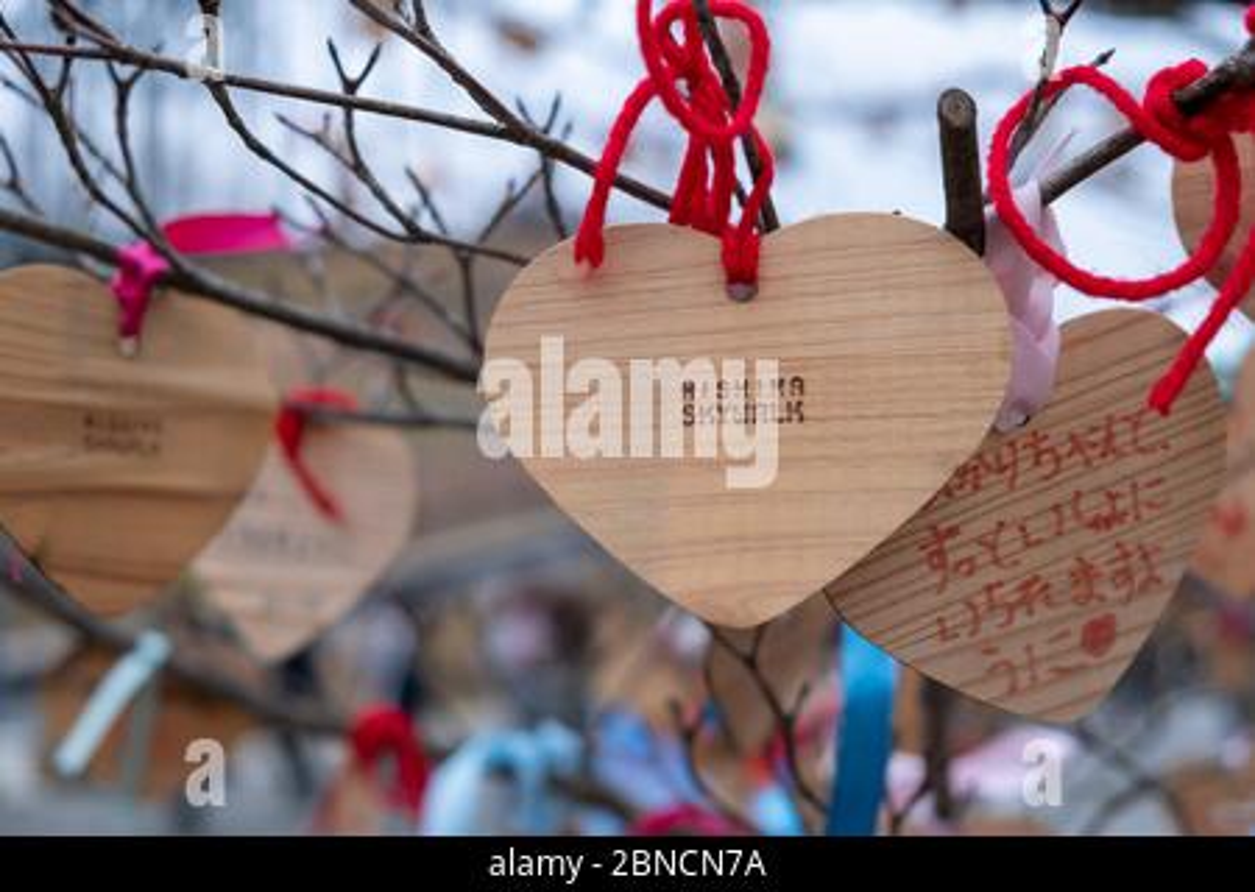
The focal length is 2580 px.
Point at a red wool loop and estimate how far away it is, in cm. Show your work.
Location: (297, 433)
Edge pixels: (305, 391), (322, 514)
Size in pixels = √((322 - 305)² + (514 - 391)²) = 124 px
Actual size ≈ 3.1 cm
Distance from the camera = focal length · actual size / size in pixels = 2580 · 3.1 / 124 = 64.5 cm
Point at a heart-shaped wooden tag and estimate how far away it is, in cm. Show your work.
Location: (748, 400)
Edge pixels: (497, 427), (1005, 366)
Size in pixels = √((1005 - 497)² + (427 - 366)²) = 512 px
Actual size ≈ 8.7 cm
Distance from the camera = focal length · actual size / size in pixels = 2580 · 8.7 / 512 = 43.8 cm
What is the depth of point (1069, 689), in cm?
46.7
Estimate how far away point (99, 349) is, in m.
0.51
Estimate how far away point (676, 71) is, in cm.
44.4
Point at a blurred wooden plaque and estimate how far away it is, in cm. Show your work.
Location: (310, 547)
Edge pixels: (235, 628), (402, 436)
Size in pixels = √((402 - 235)² + (628 - 436)²) = 254 px
Actual size ≈ 6.4 cm
Distance from the camera = focal length · actual size / size in pixels = 2580 · 6.4 / 254 = 65.0 cm
